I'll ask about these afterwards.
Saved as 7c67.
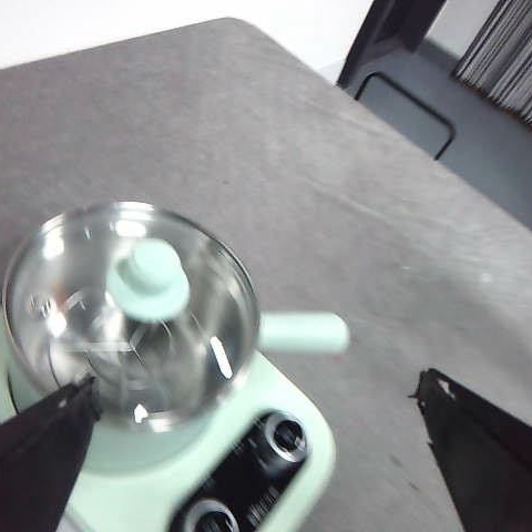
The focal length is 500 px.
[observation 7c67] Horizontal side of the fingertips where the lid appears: left
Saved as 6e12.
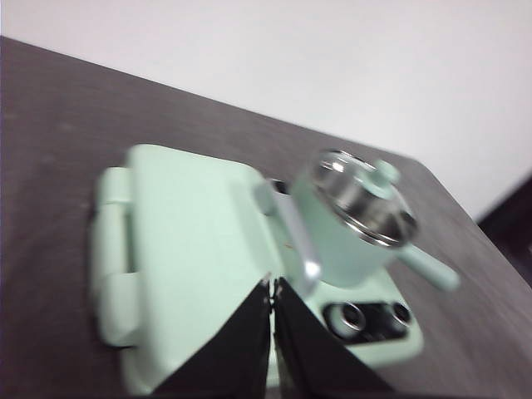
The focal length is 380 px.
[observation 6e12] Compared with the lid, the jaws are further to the left in the image.
